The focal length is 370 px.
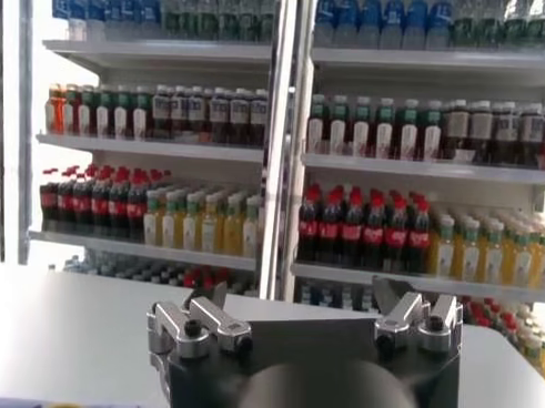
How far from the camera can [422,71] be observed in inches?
46.76

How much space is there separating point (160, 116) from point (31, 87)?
1.260 m

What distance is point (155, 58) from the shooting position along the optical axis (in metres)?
1.342

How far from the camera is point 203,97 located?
127.2 cm

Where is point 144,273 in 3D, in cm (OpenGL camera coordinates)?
(-49.3, -27.0, -145.3)

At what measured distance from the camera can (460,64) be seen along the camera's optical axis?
3.526 ft

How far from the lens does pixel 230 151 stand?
3.959 feet

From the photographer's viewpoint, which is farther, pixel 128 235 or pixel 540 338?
pixel 128 235

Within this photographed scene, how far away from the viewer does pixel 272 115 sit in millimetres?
1061

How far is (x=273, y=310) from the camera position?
0.649 metres

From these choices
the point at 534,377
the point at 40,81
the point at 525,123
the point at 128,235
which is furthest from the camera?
the point at 40,81

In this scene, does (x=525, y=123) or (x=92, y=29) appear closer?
(x=525, y=123)

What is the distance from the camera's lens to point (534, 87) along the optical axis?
130.1 cm

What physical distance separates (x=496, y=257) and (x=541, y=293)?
157 millimetres

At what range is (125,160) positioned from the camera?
169.0 centimetres

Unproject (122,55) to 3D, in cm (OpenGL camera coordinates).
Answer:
(-54.6, 54.1, -137.8)

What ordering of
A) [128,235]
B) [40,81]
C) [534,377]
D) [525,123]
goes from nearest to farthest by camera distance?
[534,377] → [525,123] → [128,235] → [40,81]

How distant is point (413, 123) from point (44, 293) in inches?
40.98

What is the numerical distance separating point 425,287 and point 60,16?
5.177ft

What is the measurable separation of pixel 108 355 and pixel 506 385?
52.0 cm

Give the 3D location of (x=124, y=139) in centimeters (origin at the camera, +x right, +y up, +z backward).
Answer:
(-51.8, 22.8, -132.6)

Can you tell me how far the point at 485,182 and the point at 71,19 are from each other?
165.3 cm

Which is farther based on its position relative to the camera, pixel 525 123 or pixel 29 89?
pixel 29 89
